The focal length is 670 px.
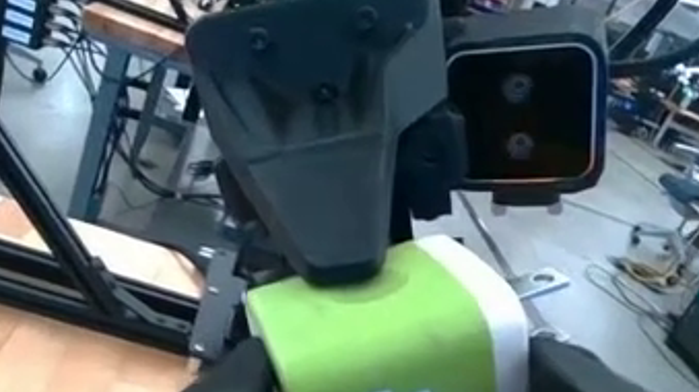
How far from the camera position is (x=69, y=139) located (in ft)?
9.293

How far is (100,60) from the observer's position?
1.881m

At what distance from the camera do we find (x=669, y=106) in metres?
5.227

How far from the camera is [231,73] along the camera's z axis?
15.8 cm

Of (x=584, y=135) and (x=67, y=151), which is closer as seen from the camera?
(x=584, y=135)

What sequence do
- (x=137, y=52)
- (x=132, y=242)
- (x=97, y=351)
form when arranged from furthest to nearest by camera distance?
1. (x=137, y=52)
2. (x=132, y=242)
3. (x=97, y=351)

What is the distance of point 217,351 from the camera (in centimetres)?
60.9

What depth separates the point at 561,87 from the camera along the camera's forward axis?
198 millimetres

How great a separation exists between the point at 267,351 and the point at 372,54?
8.2 cm

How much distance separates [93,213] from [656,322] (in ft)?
10.189

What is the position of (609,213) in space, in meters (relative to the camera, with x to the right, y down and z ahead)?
(2.092, 0.148, 5.426)

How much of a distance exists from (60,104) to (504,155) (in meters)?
3.291

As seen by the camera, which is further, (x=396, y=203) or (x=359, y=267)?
(x=396, y=203)

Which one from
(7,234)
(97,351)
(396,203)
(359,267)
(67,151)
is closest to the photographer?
(359,267)

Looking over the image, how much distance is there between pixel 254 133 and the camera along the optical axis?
0.476ft

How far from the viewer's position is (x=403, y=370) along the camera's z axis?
9.9 cm

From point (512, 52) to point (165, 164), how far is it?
2715mm

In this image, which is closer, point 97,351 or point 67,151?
point 97,351

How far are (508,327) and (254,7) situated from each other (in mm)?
92

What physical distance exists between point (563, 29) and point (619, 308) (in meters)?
3.863

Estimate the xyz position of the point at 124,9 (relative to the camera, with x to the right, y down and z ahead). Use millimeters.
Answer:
(-608, -500, 1853)

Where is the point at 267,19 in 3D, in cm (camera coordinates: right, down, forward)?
(-1.9, -3.9, 15.4)

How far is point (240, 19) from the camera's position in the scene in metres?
0.153
